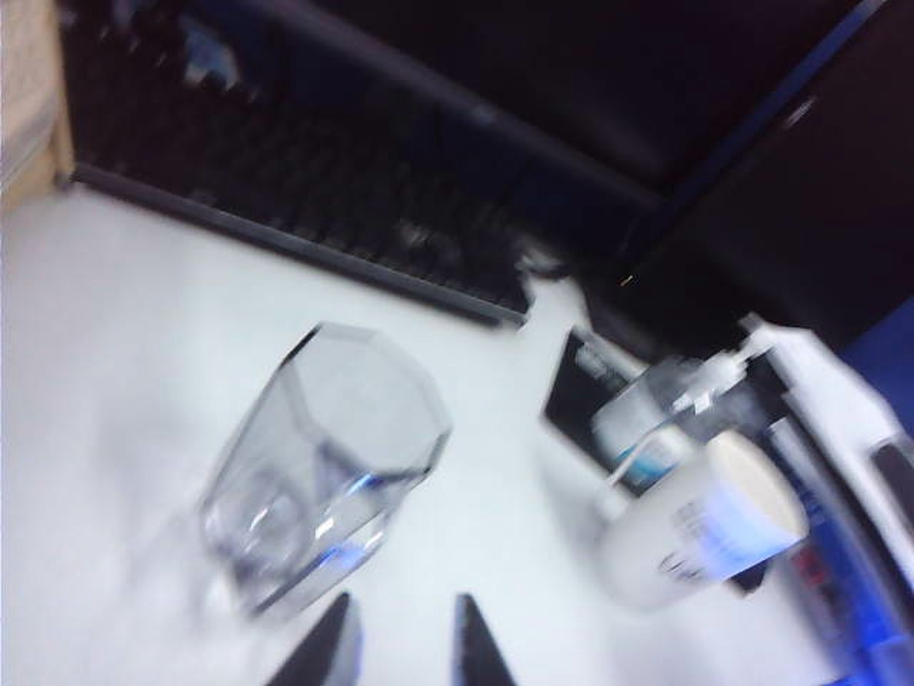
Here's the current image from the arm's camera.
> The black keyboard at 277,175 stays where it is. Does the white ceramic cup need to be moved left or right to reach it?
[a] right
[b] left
[b] left
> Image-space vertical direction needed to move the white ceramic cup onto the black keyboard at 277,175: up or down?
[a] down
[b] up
[b] up
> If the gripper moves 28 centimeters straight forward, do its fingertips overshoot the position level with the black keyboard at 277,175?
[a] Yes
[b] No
[b] No
